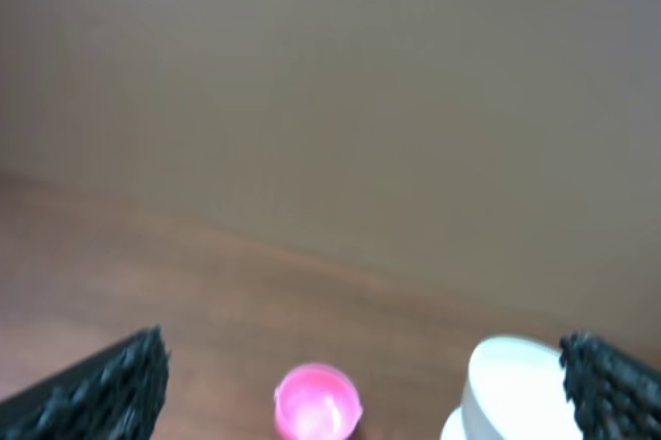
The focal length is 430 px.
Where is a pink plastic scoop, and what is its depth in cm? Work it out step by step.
Position in the image: (317, 402)
Opposite edges: (275, 401), (358, 401)
Span in pixels = 358 - 275 = 83 px
Physical span ≈ 7.4 cm
Depth = focal length · physical span / span in pixels = 430 · 7.4 / 83 = 38.3 cm
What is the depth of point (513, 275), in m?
0.70
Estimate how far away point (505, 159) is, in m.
0.64
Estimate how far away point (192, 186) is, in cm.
64.4
